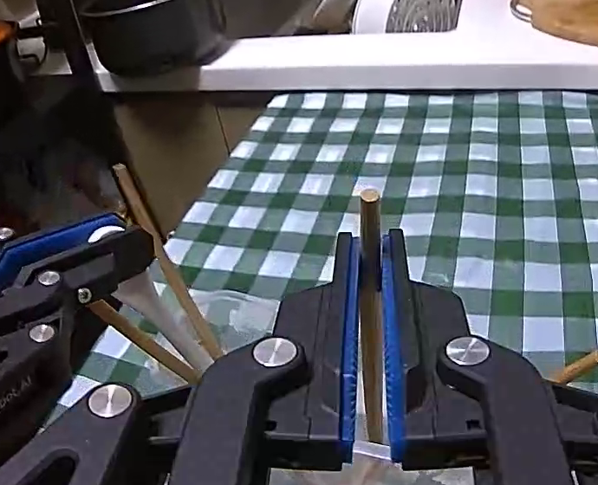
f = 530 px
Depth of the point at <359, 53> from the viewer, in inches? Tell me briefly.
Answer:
The point at <359, 53> appears at a camera distance of 27.1 inches.
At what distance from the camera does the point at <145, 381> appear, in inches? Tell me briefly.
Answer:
The z-distance from the camera to the point at <145, 381> is 16.3 inches.
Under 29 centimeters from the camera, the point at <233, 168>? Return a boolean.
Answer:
False
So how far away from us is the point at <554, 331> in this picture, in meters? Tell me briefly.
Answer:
Along the camera's viewing axis, the point at <554, 331> is 0.367 meters out.
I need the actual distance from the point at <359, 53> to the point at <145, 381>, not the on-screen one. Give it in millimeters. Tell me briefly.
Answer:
Measured in 3D, the distance from the point at <359, 53> to the point at <145, 381> is 508 millimeters.
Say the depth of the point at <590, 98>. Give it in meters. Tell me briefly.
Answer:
The camera is separated from the point at <590, 98> by 0.576 meters.
